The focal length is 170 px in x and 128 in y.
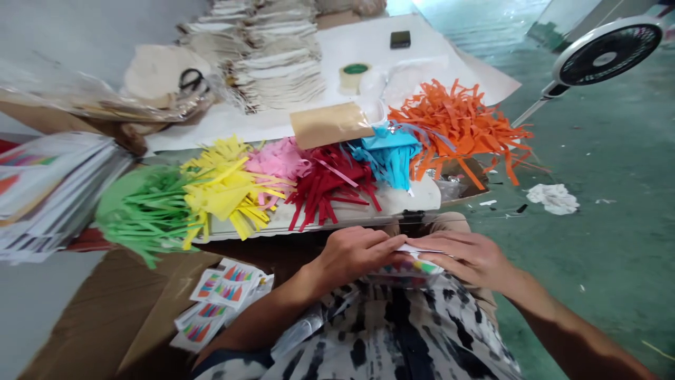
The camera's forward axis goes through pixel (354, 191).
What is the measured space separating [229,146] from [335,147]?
0.320m

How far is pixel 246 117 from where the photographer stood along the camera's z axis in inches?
20.93

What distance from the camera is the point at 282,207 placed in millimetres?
373

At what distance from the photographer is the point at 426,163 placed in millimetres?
368

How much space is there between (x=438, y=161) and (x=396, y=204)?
16.2 cm

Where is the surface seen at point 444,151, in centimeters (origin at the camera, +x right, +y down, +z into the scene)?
(20.0, -11.7, 36.6)

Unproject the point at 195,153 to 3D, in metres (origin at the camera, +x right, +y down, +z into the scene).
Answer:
(-0.466, -0.146, 0.485)

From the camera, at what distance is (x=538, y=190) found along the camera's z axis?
12.27 inches

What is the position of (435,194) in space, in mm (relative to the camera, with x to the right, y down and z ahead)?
(170, 10, 348)

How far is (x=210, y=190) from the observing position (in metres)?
0.352

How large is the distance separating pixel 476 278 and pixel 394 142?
336 millimetres

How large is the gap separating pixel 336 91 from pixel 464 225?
75.5cm

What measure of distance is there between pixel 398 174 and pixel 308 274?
0.288 m

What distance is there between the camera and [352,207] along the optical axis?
35.2 cm

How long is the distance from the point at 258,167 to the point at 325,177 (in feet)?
0.529

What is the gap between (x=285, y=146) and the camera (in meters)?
0.433

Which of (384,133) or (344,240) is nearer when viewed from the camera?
(344,240)

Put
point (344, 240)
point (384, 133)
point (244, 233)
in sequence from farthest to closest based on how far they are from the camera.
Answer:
point (384, 133) > point (244, 233) > point (344, 240)

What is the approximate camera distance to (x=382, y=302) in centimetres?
35.7

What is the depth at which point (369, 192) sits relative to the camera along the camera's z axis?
13.85 inches

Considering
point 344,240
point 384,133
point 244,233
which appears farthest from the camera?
point 384,133

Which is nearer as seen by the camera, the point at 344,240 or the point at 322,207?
the point at 344,240
